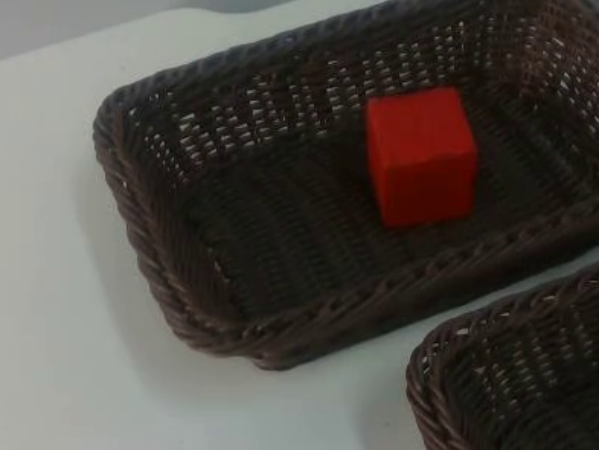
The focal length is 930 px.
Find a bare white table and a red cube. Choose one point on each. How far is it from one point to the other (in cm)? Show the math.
Bare white table: pixel (32, 409), depth ≈ 48.1 cm
Red cube: pixel (422, 156), depth ≈ 47.4 cm
Offset across the image ≈ 23.7 cm
Depth offset = 48.1 - 47.4 = 0.7 cm
Straight-line distance = sqrt(offset across the image^2 + depth offset^2) = sqrt(23.7^2 + 0.7^2) = 23.7 cm
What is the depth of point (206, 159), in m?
0.540
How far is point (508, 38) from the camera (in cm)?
57.0
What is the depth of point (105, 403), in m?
0.481
